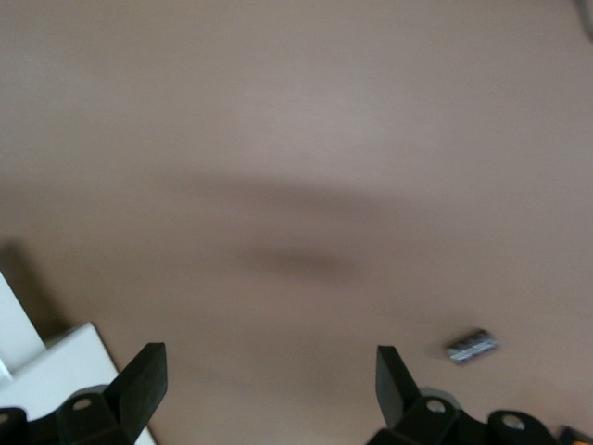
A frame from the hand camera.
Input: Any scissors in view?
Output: nope
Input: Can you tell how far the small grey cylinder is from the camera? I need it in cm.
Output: The camera is 50.4 centimetres from the small grey cylinder.
